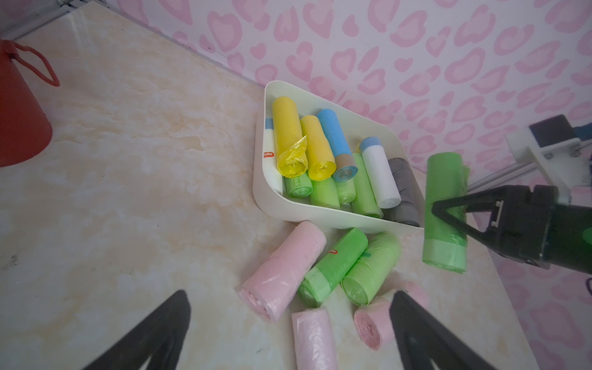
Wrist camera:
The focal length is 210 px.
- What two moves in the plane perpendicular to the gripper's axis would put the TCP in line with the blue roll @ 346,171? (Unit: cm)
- right 10 centimeters, then down 6 centimeters
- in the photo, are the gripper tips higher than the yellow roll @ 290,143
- no
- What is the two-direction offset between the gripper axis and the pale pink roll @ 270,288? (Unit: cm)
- left 2 centimeters, then down 13 centimeters
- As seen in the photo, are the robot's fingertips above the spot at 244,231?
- no
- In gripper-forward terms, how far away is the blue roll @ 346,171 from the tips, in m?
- 0.28 meters
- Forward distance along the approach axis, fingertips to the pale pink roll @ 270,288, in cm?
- 10 centimeters
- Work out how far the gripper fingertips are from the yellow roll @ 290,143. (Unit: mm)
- 258 millimeters
